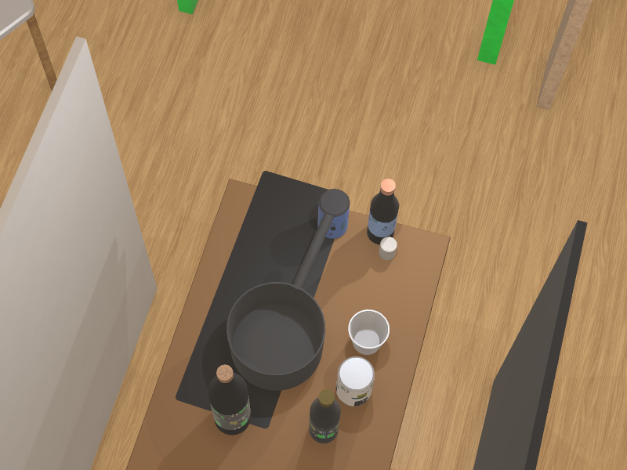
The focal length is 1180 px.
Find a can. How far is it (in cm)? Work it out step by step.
Location: (336, 209)
Opposite edges: (318, 213), (347, 214)
Span in pixels = √((347 - 318)² + (214 - 213)²) = 29 px
Actual span ≈ 6.3 cm
Depth = focal length · actual span / span in pixels = 1180 · 6.3 / 29 = 256.3 cm
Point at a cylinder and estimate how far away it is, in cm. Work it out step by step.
Location: (388, 248)
Opposite edges: (385, 260), (390, 237)
Span in pixels = √((390 - 385)² + (260 - 237)²) = 24 px
Actual span ≈ 5.2 cm
Depth = focal length · actual span / span in pixels = 1180 · 5.2 / 24 = 255.7 cm
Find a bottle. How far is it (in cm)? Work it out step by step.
Location: (230, 401)
Opposite edges: (210, 403), (247, 396)
Span in pixels = √((247 - 210)² + (403 - 396)²) = 38 px
Actual span ≈ 7.1 cm
Depth = focal length · actual span / span in pixels = 1180 · 7.1 / 38 = 220.5 cm
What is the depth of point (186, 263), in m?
3.51
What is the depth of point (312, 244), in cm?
243.5
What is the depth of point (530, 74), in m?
3.81
